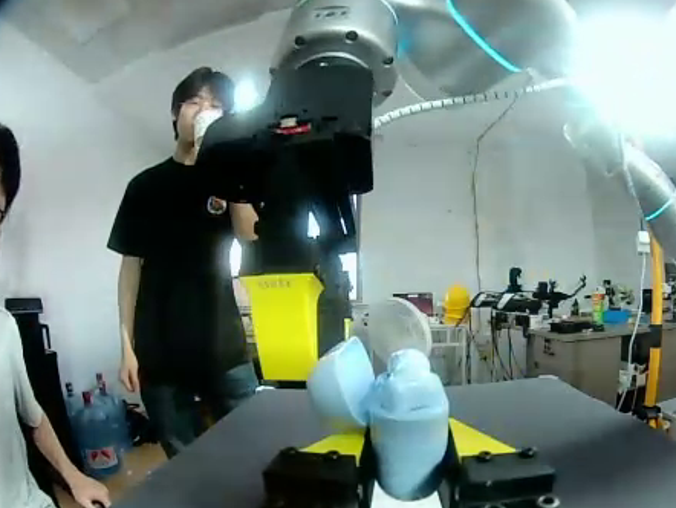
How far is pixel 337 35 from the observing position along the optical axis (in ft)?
0.575

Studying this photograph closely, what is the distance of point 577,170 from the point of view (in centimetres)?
245.0

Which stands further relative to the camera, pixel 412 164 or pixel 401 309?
pixel 412 164

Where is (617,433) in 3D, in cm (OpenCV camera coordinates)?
(36.2, 23.2, 25.4)

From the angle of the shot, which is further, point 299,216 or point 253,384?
point 253,384

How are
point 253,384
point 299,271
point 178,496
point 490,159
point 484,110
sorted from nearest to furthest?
1. point 299,271
2. point 178,496
3. point 253,384
4. point 484,110
5. point 490,159

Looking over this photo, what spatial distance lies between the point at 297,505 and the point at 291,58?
0.234m

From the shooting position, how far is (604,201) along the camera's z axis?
2.337m

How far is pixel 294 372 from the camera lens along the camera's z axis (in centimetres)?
11.0

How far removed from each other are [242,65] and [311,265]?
8.193ft

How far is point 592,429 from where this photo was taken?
291mm

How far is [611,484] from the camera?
0.540 ft

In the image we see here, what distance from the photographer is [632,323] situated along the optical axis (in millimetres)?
1305

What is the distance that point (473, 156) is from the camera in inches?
108.21

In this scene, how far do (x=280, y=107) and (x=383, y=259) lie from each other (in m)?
2.682

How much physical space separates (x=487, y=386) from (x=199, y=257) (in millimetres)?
751

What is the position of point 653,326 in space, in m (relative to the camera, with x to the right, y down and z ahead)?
(0.931, 0.183, 0.595)
